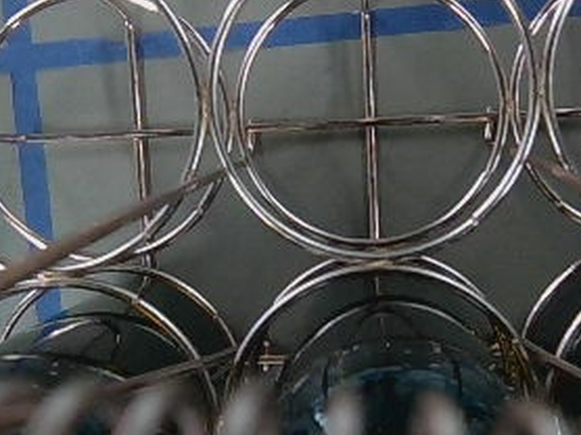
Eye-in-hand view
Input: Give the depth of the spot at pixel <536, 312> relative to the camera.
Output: 35.5cm
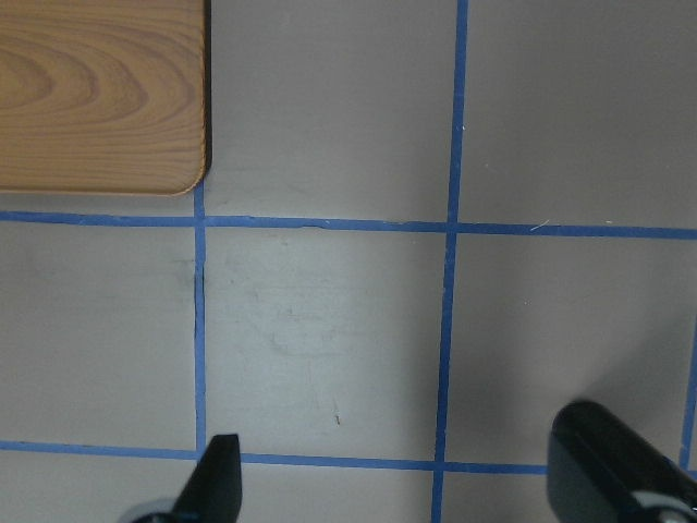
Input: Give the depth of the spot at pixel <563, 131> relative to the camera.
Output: 46.3cm
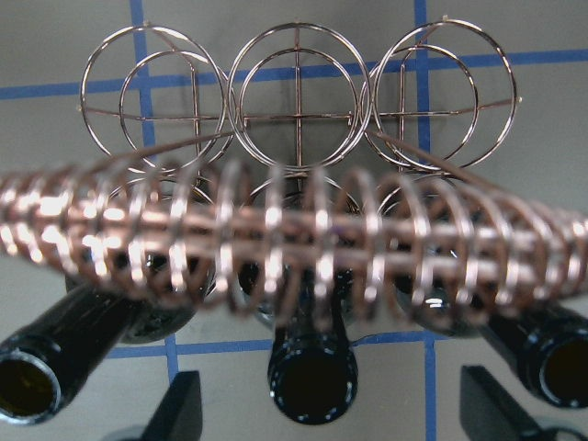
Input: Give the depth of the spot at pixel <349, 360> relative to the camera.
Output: 14.7cm
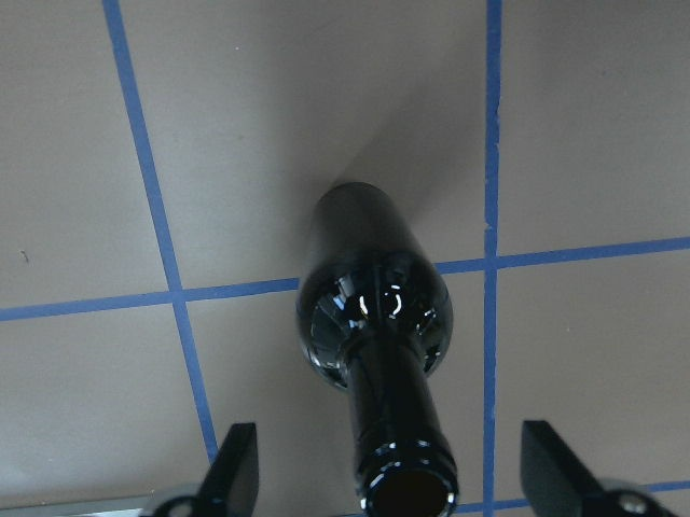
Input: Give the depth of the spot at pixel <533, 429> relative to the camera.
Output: 14.1cm
